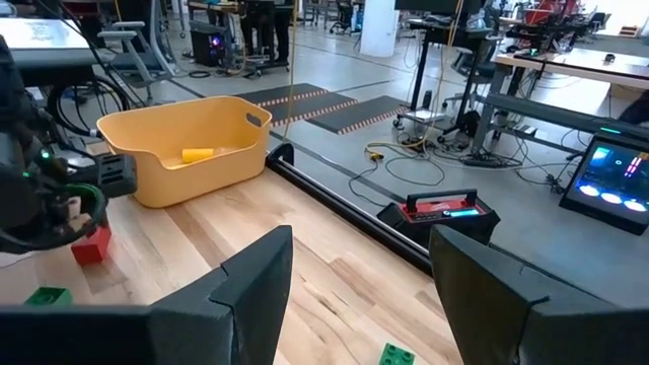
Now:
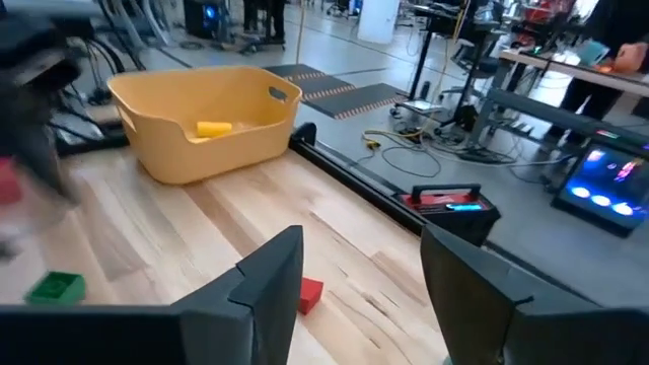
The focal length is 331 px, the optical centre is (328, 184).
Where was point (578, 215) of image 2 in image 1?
[589, 214]
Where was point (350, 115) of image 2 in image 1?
[353, 129]
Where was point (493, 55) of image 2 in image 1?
[493, 60]
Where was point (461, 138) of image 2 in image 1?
[465, 144]
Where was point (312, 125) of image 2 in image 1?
[288, 145]
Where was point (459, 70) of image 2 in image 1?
[460, 77]
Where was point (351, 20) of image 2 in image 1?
[353, 37]
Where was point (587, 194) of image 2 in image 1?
[597, 192]
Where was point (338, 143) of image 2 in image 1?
[341, 157]
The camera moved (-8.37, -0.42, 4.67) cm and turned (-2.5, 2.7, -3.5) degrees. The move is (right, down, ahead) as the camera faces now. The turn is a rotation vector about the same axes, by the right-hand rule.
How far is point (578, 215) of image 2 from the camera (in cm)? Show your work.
Match in image 1: (589, 214)
Lens distortion: small
With the camera's turn undone = (589, 214) rotated by (2.5, -2.7, 3.5) degrees = (562, 213)
Shift in x = 562 - 578 = -16 px
Pixels from centre = 562 - 328 = 234 px
Depth = (focal length * move right - pixels from centre * move ahead) / shift = (331 * (-8.37) - 234 * 4.67) / (-16) = (-2770.47 - 1092.78) / (-16) = -3863.25 / (-16) = 241.5 cm
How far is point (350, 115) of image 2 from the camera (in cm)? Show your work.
Match in image 1: (353, 129)
Lens distortion: small
With the camera's turn undone = (353, 129) rotated by (2.5, -2.7, 3.5) degrees = (341, 115)
Shift in x = 341 - 350 = -9 px, too small to triangulate
Depth: about 338.2 cm
